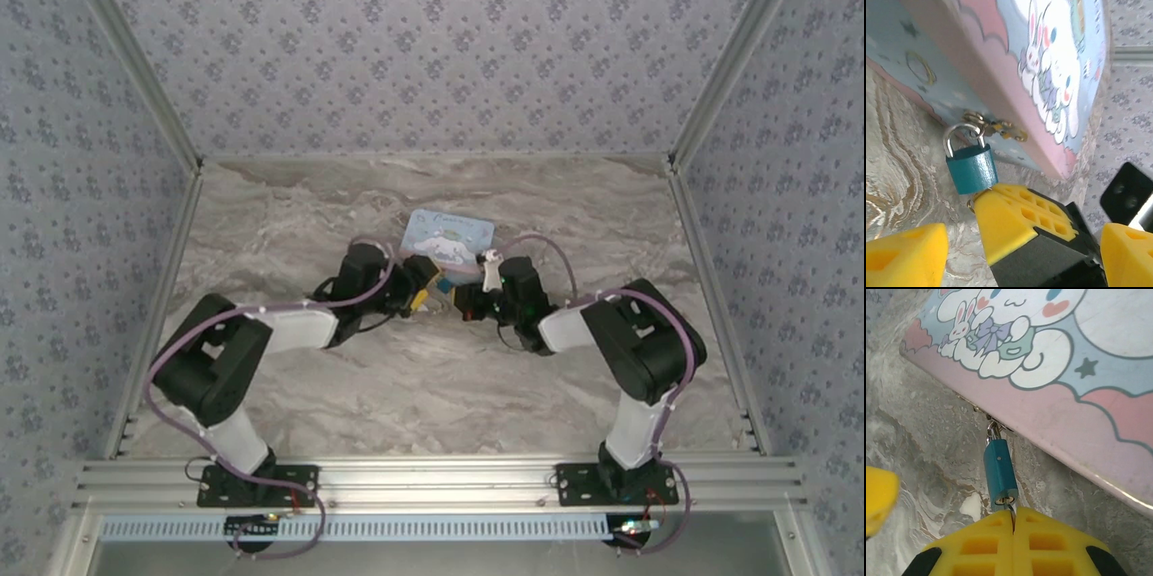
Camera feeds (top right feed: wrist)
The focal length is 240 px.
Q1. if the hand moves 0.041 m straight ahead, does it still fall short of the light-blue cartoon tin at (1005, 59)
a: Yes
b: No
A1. b

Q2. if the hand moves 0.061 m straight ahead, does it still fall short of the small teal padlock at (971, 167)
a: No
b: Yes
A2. a

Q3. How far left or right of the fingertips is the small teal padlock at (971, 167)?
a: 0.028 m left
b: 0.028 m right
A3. a

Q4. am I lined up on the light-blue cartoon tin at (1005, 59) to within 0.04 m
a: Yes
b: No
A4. b

